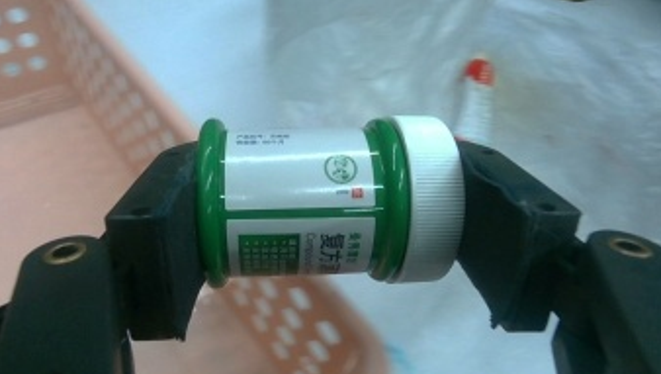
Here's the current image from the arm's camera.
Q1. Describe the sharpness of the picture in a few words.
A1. Somewhat soft, with a blurry background.

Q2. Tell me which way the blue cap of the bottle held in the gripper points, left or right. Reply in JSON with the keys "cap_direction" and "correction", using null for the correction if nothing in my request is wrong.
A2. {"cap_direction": "right", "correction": "The cap is white, not blue."}

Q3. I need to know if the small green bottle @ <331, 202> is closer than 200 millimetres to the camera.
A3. Yes

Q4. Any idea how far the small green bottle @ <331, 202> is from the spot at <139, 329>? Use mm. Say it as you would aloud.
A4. Forty-two millimetres

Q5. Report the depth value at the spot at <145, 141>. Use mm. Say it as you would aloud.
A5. Two hundred one millimetres

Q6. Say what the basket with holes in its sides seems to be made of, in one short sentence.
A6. The basket seems to be made of plastic.

